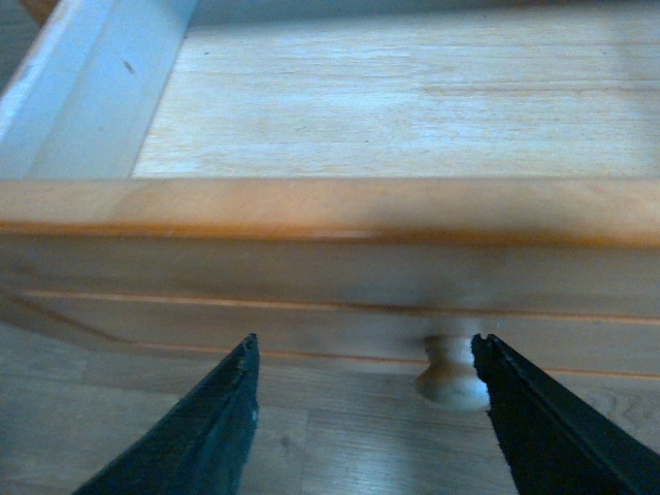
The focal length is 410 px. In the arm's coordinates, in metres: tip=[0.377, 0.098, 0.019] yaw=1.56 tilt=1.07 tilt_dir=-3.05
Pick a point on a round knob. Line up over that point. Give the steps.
Round knob: pixel (452, 375)
Spot straight below the gripper: (395, 458)
Gap right in the image ≈ 0.022 m
Gap up in the image ≈ -0.005 m (measured in the arm's xy plane; from this camera angle, the point appears above the landing spot)
Image right, in the arm's axes = (cos(yaw), sin(yaw)) = (cos(1.56), sin(1.56)) = (0.011, 1.000)
Image up, in the arm's axes = (-sin(yaw), cos(yaw)) = (-1.000, 0.011)
Move = gap right × image right + gap up × image up = 0.022 × (0.011, 1.000) + (-0.005) × (-1.000, 0.011) = (0.005, 0.022) m
Goal = tip + move = (0.377, 0.098) + (0.005, 0.022) = (0.382, 0.120) m
Length of the move = √(0.005² + 0.022²) = 0.023 m
Lined up to begin with (within 0.02 m)? 0.023 ≥ 0.02, so no
